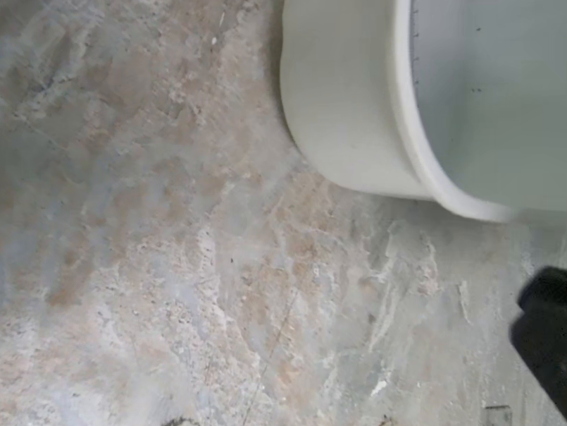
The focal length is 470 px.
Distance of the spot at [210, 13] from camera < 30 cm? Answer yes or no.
Yes.

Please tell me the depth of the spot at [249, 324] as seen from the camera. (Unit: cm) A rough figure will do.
19 cm from the camera.

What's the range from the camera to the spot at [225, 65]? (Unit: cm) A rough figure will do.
Its depth is about 18 cm.

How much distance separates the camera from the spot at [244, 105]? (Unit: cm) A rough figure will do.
Roughly 18 cm from the viewpoint.

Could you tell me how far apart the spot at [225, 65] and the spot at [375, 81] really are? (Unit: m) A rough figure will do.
0.06 m or so.

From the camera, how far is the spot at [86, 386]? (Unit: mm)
That's 143 mm.

